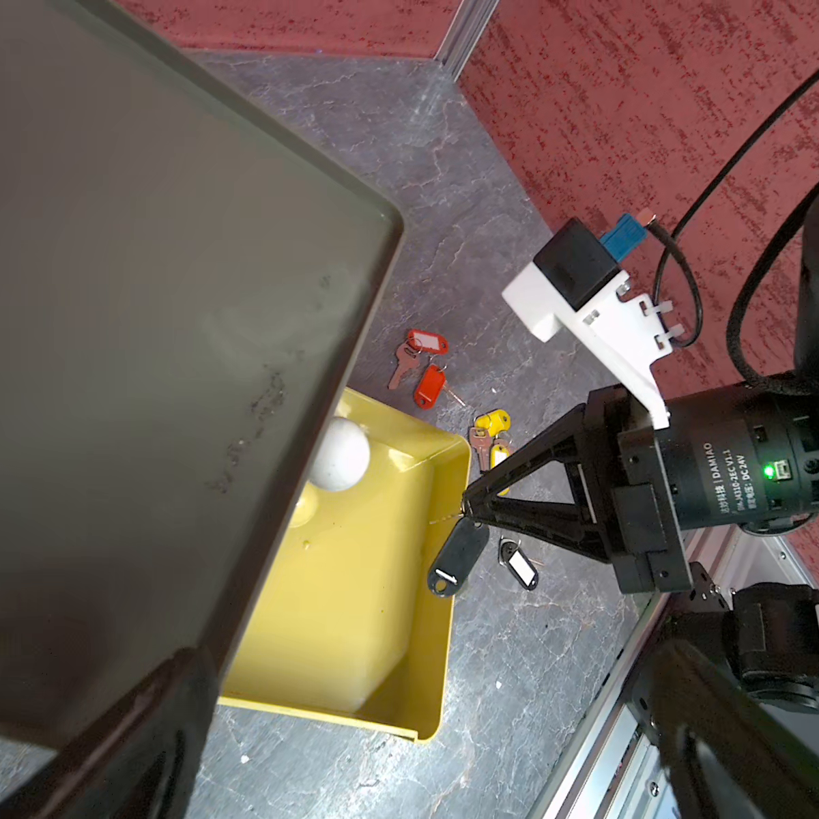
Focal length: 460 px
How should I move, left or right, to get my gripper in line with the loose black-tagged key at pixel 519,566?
right
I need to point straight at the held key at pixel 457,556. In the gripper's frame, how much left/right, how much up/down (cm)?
You'd move 1.5 centimeters right and 10.2 centimeters down.
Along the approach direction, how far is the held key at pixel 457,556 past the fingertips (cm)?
Roughly 13.6 centimeters ahead of the tips.
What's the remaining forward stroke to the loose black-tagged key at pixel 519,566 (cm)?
Looks like 25.8 centimeters.
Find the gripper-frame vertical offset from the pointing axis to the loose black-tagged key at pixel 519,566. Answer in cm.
You'd move 23.2 centimeters down.
